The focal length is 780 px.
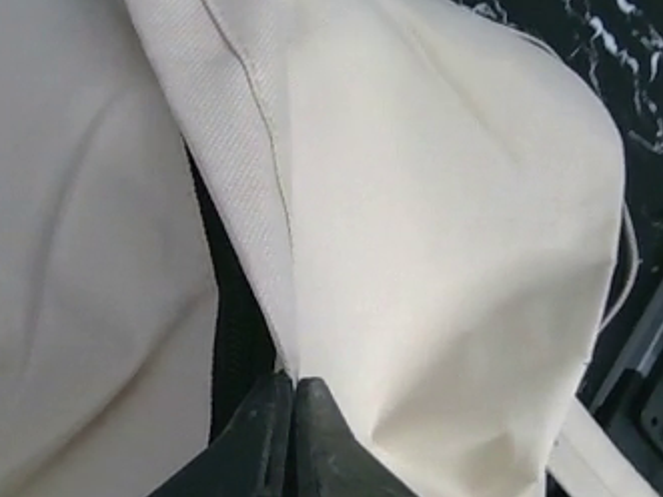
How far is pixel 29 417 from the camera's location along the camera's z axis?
27.3cm

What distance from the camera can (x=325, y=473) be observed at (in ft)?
0.298

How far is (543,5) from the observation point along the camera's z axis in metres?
0.508

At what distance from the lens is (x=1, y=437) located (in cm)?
27.0

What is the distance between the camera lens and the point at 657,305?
1.825 ft
